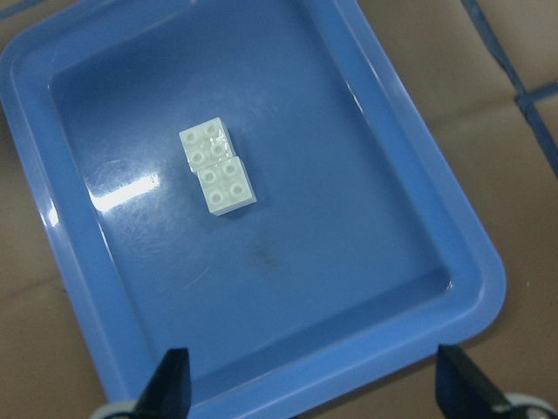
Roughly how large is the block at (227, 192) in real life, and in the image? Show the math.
Real size ~ 3.6 cm
Edge pixels: (217, 164), (234, 209)
Size in pixels = sqrt((234 - 217)**2 + (209 - 164)**2) = 48 px
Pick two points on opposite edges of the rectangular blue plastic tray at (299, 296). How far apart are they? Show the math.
Real size ~ 27.5 cm
Edge pixels: (57, 258), (420, 118)
Size in pixels = sqrt((420 - 57)**2 + (258 - 118)**2) = 389 px
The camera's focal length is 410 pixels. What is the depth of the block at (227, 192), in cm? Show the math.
Distance from the camera = focal length * real size / size in pixels = 410 * 3.6 / 48 = 30.8 cm
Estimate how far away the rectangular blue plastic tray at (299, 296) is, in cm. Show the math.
Distance from the camera = focal length * real size / size in pixels = 410 * 27.5 / 389 = 29.0 cm
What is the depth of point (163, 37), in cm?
33.8
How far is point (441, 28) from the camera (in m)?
0.304
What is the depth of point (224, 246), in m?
0.317
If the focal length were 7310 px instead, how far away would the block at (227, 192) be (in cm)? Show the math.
Distance from the camera = focal length * real size / size in pixels = 7310 * 3.6 / 48 = 548.2 cm
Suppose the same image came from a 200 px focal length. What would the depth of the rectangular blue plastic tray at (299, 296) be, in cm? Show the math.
Distance from the camera = focal length * real size / size in pixels = 200 * 27.5 / 389 = 14.1 cm
